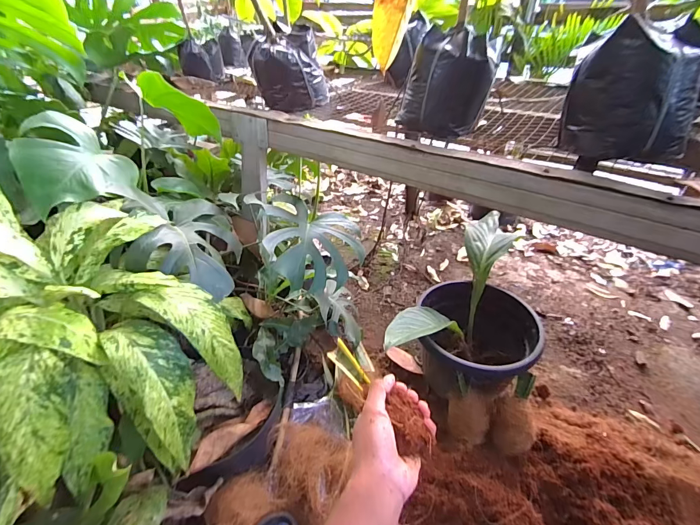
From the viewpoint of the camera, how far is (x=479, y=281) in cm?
106.3

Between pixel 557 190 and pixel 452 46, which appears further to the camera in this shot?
pixel 452 46

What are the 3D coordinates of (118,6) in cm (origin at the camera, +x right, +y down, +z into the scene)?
(-90.9, -100.7, 138.3)

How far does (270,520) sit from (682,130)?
1.062 metres

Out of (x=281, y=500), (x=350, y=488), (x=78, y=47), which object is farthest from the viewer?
(x=78, y=47)

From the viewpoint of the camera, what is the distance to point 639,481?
2.664ft

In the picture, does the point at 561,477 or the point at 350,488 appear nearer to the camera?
the point at 350,488

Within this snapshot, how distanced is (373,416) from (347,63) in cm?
169.9

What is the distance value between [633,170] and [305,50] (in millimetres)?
773

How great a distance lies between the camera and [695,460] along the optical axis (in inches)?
34.72

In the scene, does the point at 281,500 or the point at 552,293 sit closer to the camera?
the point at 281,500

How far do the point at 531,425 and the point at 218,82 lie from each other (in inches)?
60.35

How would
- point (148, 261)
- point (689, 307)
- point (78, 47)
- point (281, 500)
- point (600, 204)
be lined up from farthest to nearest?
point (689, 307), point (78, 47), point (281, 500), point (148, 261), point (600, 204)

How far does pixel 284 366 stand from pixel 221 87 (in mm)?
1095

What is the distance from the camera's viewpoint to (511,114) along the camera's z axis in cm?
90.8

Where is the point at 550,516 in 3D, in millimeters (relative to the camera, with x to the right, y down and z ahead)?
(436, 553, 766)

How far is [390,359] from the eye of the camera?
110.4 cm

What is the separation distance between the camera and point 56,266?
0.669 meters

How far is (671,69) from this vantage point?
1.706 feet

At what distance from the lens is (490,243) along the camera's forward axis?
45.07 inches

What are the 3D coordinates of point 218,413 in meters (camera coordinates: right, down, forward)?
(-0.307, 0.355, 0.827)

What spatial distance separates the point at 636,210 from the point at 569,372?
0.781 metres

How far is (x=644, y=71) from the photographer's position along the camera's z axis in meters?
0.533
